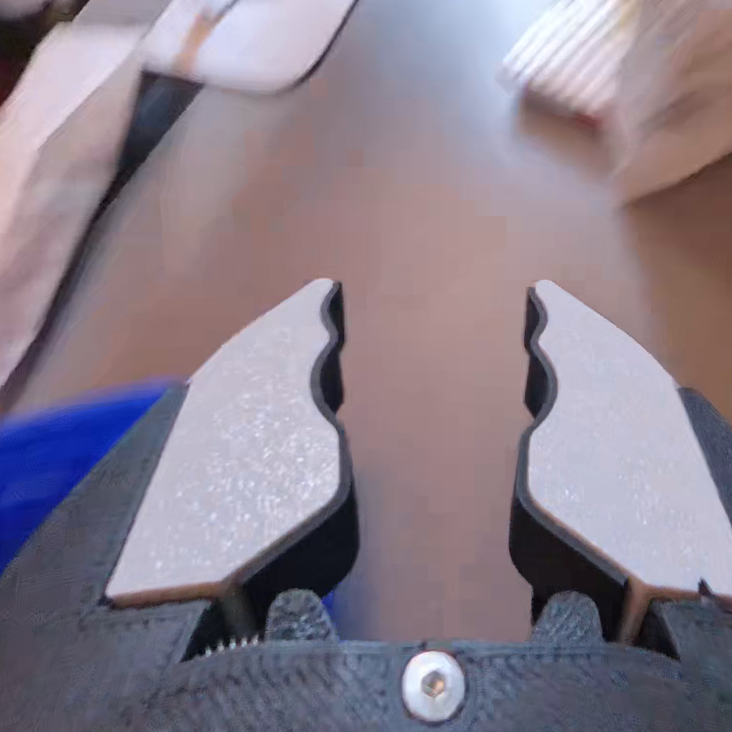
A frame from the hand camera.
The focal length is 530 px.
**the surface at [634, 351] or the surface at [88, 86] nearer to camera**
The surface at [634, 351].

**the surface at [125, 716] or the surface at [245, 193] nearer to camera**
The surface at [125, 716].

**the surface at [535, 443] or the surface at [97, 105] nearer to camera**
The surface at [535, 443].

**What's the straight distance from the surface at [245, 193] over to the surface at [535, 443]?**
297 mm.

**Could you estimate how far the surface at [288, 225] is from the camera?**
312 mm.

